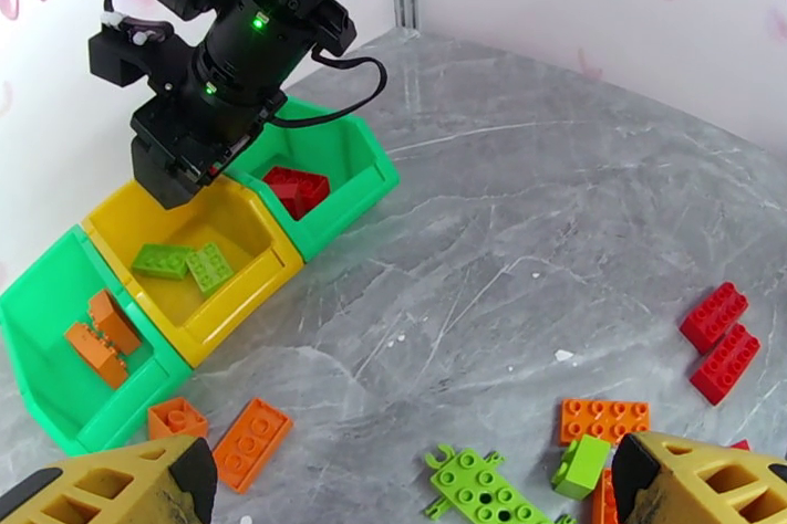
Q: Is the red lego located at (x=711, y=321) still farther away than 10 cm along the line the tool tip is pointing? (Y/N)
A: Y
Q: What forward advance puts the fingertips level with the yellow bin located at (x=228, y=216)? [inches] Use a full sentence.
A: Ignoring sideways offset, the yellow bin located at (x=228, y=216) is ahead of the fingertips along the tool axis by 11 in.
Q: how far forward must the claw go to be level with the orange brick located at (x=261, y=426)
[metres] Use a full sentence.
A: The forward distance from the fingertips along the gripper's axis to the orange brick located at (x=261, y=426) is 0.13 m.
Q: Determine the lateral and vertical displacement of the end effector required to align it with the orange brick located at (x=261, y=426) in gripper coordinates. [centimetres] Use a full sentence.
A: The gripper should go 11 cm to the left and 16 cm down.
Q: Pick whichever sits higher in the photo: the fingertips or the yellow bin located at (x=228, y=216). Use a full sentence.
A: In the photo, the yellow bin located at (x=228, y=216) appears higher than the fingertips.
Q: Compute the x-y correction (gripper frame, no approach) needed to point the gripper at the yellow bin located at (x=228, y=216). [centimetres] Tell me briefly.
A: Go 16 cm to the left and 7 cm down.
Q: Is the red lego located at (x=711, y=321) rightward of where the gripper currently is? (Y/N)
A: Y
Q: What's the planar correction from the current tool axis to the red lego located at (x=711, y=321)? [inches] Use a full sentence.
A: The gripper should go 9 in to the right and 4 in down.
